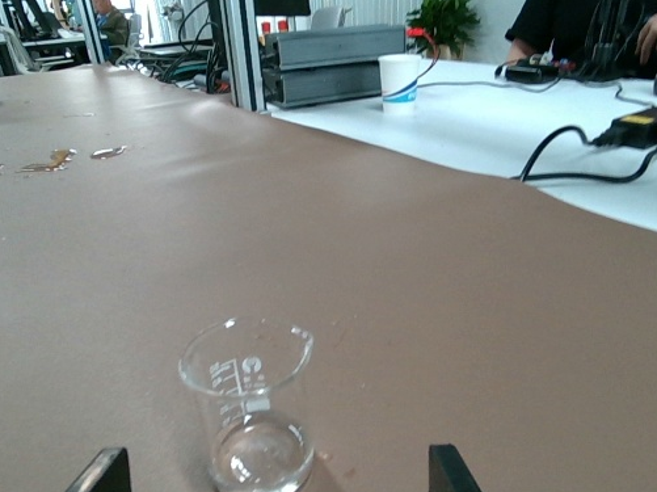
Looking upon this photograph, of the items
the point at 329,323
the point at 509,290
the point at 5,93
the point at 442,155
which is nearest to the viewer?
the point at 329,323

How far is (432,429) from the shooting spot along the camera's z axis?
22.5cm

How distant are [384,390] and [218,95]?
0.907 m

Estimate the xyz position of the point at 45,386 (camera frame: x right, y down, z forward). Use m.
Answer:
(-0.151, 0.075, 0.262)

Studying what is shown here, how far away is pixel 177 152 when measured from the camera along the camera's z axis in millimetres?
664

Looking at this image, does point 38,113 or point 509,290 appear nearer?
point 509,290

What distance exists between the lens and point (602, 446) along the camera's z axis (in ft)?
0.696

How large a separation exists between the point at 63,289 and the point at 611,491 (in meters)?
0.346

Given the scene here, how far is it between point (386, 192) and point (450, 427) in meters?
0.300

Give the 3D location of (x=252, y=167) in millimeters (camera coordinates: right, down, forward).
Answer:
(-88, -90, 588)

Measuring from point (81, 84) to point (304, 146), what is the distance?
94.0 cm

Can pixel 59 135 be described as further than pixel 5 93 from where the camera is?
No

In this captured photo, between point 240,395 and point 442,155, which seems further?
point 442,155

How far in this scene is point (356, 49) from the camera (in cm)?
93.1

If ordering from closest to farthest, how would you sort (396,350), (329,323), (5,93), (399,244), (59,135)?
(396,350) → (329,323) → (399,244) → (59,135) → (5,93)

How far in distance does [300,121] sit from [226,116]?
124mm

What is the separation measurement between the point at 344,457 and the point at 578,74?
1.053 meters

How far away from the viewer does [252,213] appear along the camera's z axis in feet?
1.525

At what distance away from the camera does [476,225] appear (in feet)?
1.362

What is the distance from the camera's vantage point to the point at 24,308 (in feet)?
1.094

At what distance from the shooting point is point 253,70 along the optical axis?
2.609ft

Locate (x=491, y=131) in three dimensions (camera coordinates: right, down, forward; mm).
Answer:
(225, -158, 716)

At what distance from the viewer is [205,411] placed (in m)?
0.216
